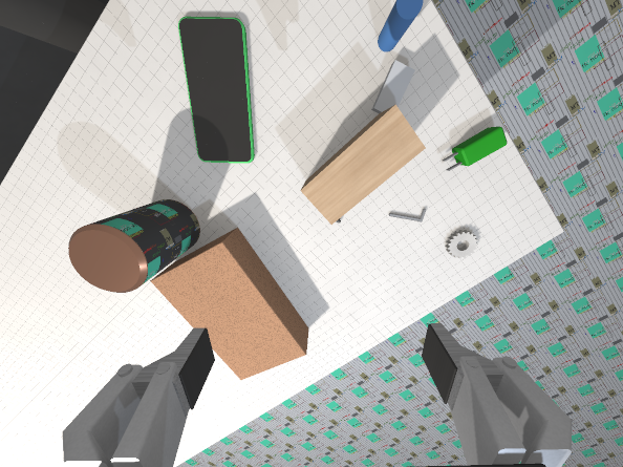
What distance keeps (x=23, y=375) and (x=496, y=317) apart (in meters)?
1.743

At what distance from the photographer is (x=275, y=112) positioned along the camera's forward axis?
270 mm

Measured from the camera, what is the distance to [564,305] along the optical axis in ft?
3.868

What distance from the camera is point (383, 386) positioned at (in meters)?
1.467

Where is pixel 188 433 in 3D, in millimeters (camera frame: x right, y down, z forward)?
(-259, 423, 504)

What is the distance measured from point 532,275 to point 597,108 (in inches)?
29.32

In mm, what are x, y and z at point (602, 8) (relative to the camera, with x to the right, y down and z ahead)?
(999, -770, 753)

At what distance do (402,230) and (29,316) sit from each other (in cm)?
62.0

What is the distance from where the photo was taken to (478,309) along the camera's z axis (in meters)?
1.217

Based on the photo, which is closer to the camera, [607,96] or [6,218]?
[6,218]

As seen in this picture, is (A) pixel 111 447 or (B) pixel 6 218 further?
(B) pixel 6 218

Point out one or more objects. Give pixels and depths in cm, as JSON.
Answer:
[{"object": "phone", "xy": [218, 87], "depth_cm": 25.7}, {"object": "can", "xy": [133, 245], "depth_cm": 22.2}, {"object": "block", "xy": [363, 164], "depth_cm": 21.8}, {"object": "cylinder", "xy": [401, 18], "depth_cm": 17.9}, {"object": "hex key", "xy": [409, 217], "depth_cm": 30.1}, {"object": "plug", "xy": [477, 147], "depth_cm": 24.7}]

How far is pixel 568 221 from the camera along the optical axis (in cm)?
102.0

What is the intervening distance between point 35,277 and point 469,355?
0.570m

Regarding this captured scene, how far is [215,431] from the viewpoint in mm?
497

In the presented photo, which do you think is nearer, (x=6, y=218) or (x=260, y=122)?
(x=260, y=122)

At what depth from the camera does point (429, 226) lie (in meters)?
0.308

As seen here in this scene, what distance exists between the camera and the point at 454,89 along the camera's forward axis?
0.250 meters
